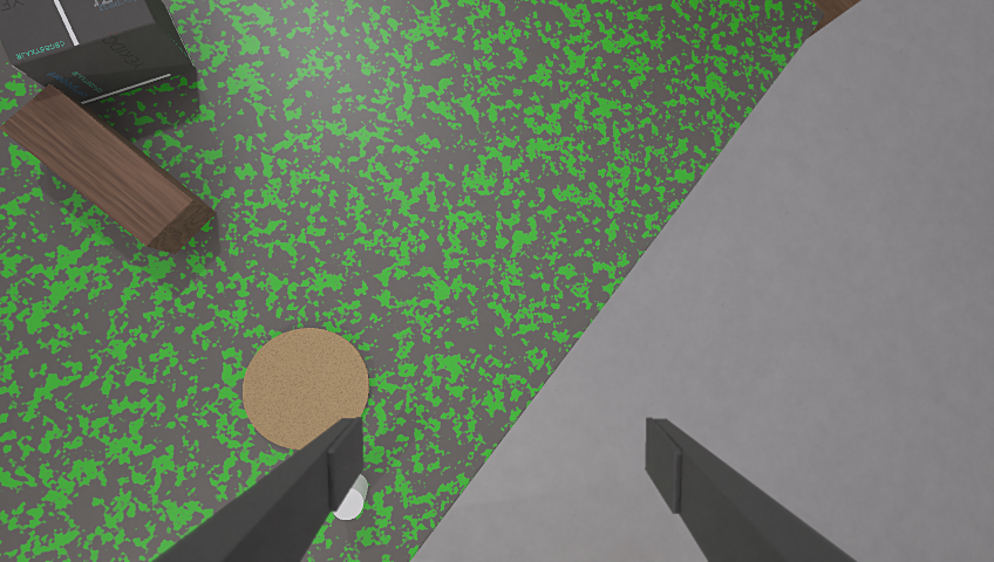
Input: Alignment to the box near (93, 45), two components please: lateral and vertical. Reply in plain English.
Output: For a straight-on approach to the box near (93, 45), shift the end effector 289 mm left and 198 mm up.
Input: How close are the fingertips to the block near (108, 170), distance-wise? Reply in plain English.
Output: The block near (108, 170) lies roughly 375 mm from the fingertips.
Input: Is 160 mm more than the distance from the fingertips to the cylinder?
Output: no
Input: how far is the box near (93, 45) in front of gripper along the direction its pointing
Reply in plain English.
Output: Projected onto the approach axis, the distance from the fingertips to the box near (93, 45) comes to 205 mm.
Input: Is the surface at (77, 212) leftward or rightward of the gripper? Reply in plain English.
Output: Relative to the gripper, the surface at (77, 212) is on the left.
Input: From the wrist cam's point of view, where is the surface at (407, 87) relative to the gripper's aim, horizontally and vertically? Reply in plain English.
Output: The planar move that aligns the end effector with the surface at (407, 87) is 88 mm left and 202 mm up.
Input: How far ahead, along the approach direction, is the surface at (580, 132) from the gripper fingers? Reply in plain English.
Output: Projected onto the approach axis, the distance from the fingertips to the surface at (580, 132) comes to 334 mm.
